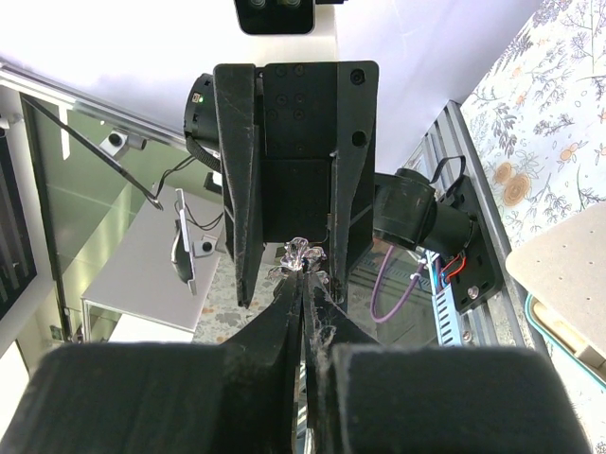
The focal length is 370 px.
**The spot at (102, 95) is less than 34 centimetres from camera, true? Write 1 for yes and 0 for no.**
0

**What distance is there between the spot at (396, 153) and the spot at (524, 192) (centimeters)? Roughly is fine. Tell me briefly.**
Looks like 37 centimetres.

**Depth of the spot at (426, 328) from the viewer (centimeters)? Roughly is fine. Answer in a sentence.**
It's about 50 centimetres away.

**Looking at this photo, what's the depth of the spot at (506, 209) (centimeters)? Roughly is fine. Tell me briefly.**
Somewhere near 43 centimetres.

**What distance separates the spot at (396, 153) from the camera (centimeters)? Roughly is fine. Answer in a sentence.**
The depth is 77 centimetres.

**So how far away from us is the spot at (13, 220) in this picture (centimeters)? Roughly is fine. Tell me briefly.**
334 centimetres.

**Which is closer to where the photo was taken from, the spot at (524, 192) or the spot at (372, 26)? Answer in a sentence.**
That would be the spot at (524, 192).

